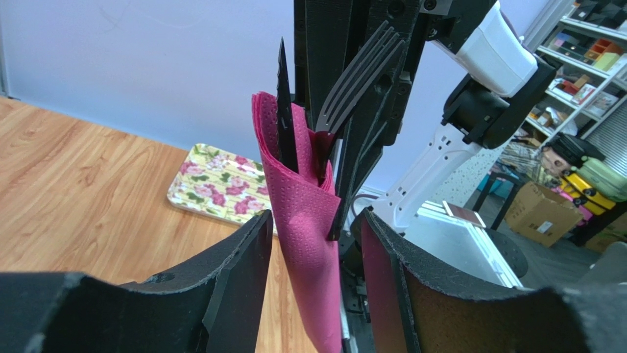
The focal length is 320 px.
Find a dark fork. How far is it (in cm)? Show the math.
Pixel: (382, 47)
Endpoints: (316, 153), (391, 27)
Size in pixels = √((391 - 316)² + (153 - 27)²) = 147 px
Actual size ≈ 6.9 cm
Distance = focal length · actual size / size in pixels = 320 · 6.9 / 147 = 15.0 cm
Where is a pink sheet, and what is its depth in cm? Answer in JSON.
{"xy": [305, 202], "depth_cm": 12.8}
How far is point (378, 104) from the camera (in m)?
0.16
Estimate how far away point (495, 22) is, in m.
0.31
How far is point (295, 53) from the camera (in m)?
0.18
